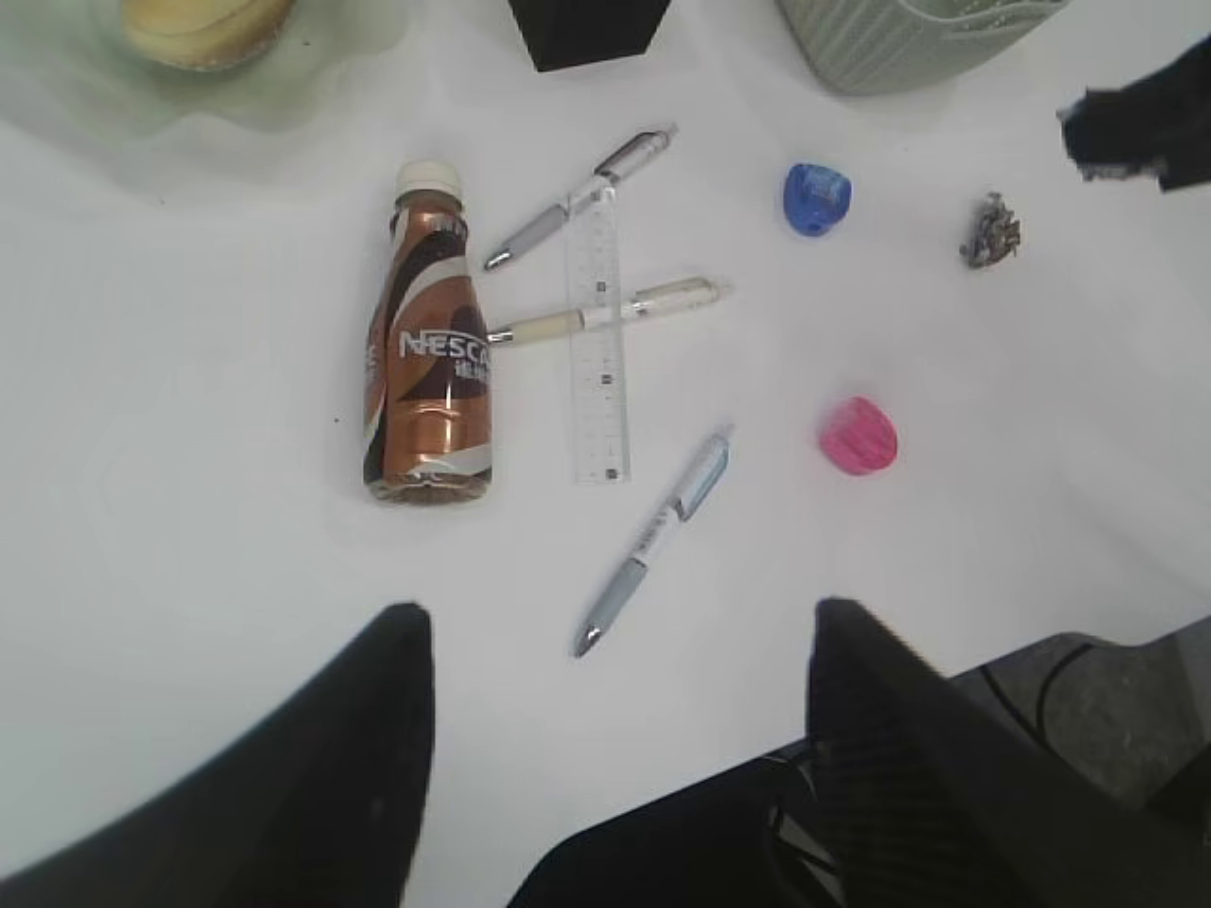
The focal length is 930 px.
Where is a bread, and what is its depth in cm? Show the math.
Pixel: (178, 33)
Edge pixels: (125, 34), (277, 34)
Size in pixels = 277 - 125 = 152 px
Physical size ≈ 7.1 cm
Distance from the camera = focal length × physical size / size in pixels = 930 × 7.1 / 152 = 43.4 cm
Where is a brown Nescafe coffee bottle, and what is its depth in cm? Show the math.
Pixel: (426, 350)
Edge pixels: (427, 161), (427, 504)
Size in pixels = 504 - 161 = 343 px
Physical size ≈ 16.5 cm
Distance from the camera = focal length × physical size / size in pixels = 930 × 16.5 / 343 = 44.7 cm
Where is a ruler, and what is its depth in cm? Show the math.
Pixel: (598, 377)
Edge pixels: (592, 192), (603, 483)
Size in pixels = √((603 - 592)² + (483 - 192)²) = 291 px
Physical size ≈ 16.1 cm
Distance from the camera = focal length × physical size / size in pixels = 930 × 16.1 / 291 = 51.5 cm
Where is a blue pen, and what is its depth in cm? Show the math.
Pixel: (708, 464)
Edge pixels: (576, 657), (730, 435)
Size in pixels = √((730 - 576)² + (657 - 435)²) = 270 px
Physical size ≈ 14.2 cm
Distance from the camera = focal length × physical size / size in pixels = 930 × 14.2 / 270 = 48.9 cm
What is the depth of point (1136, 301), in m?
0.607
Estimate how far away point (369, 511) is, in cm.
43.9
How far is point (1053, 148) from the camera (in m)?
0.622
